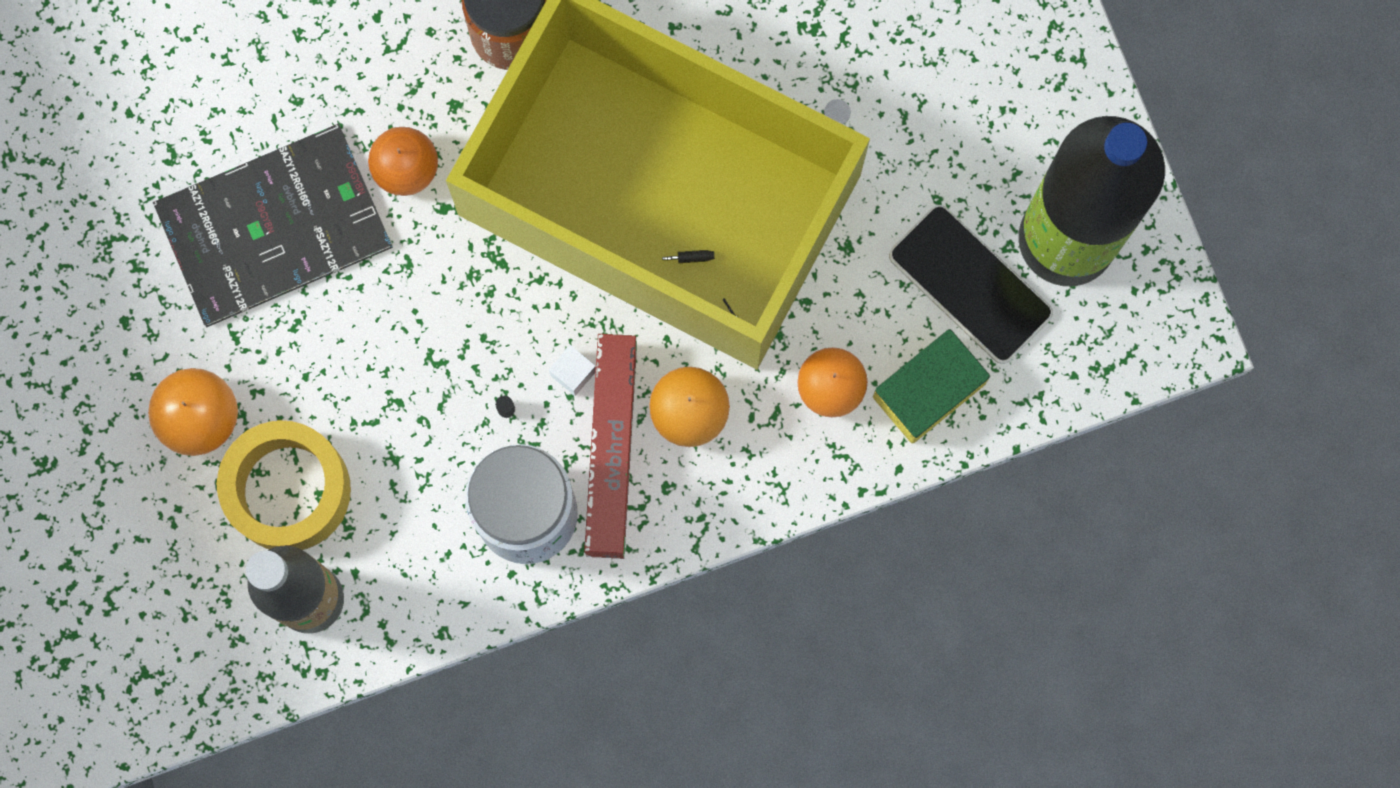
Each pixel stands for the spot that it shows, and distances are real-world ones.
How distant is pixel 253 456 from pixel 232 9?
415 millimetres

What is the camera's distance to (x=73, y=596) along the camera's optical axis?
2.178 m

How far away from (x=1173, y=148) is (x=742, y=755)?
931 millimetres

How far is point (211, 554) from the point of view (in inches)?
86.03

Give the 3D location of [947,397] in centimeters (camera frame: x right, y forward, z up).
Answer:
(21.4, 217.3, -0.3)

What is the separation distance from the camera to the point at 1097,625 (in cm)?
305.5

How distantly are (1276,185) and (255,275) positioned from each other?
1.464 meters

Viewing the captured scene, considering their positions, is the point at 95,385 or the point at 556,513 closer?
the point at 556,513

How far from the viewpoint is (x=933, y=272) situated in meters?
2.224

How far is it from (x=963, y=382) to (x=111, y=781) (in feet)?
2.647

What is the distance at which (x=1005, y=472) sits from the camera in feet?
10.133

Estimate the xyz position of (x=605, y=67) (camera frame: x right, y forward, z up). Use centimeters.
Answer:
(-8.5, 226.2, 29.3)

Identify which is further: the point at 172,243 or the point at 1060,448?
the point at 1060,448

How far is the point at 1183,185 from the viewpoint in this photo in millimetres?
3154

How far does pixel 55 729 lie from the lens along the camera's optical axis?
2158 millimetres

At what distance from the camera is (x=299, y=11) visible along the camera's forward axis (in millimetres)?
2273

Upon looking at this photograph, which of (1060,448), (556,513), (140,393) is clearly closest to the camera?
(556,513)
